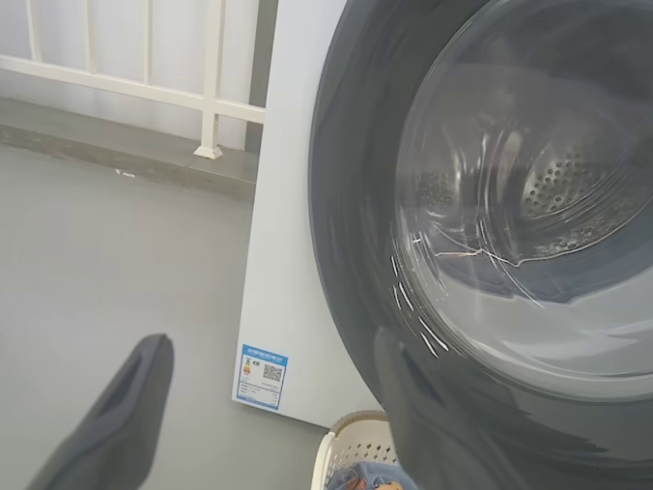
Prompt: Judging from the image, how far is the white railing at pixel (74, 68) from the door at pixel (365, 164)?
Response: 122.7 cm

Prompt: Range to the spot at (550, 304)?
Response: 56.7 cm

Prompt: depth from camera for the white railing at pixel (74, 68)
Response: 134.0 cm

